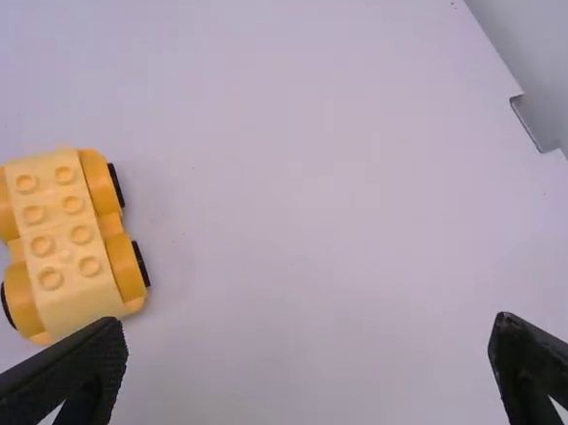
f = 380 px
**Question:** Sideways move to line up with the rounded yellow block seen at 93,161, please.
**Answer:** 111 mm left

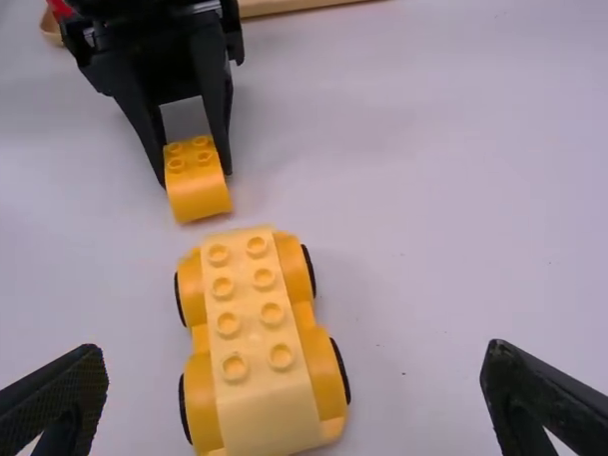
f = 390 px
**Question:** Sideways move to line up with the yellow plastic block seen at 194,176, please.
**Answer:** 53 mm left

